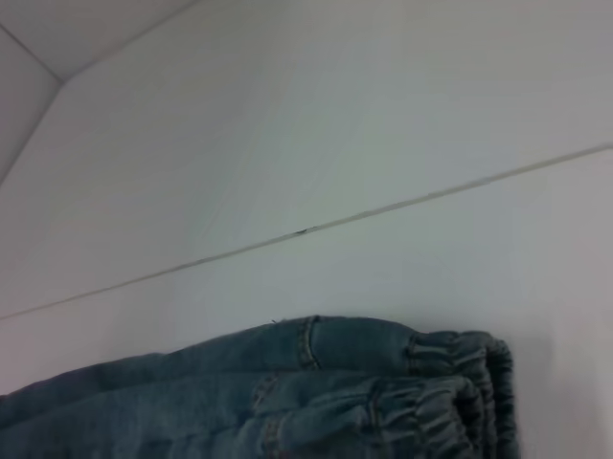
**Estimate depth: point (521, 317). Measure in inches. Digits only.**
12.1

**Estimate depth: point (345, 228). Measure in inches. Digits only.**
17.0

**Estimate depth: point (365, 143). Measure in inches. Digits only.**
18.8

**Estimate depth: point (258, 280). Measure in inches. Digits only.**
18.0

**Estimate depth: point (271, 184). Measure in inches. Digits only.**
20.6

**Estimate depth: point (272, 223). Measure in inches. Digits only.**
19.2

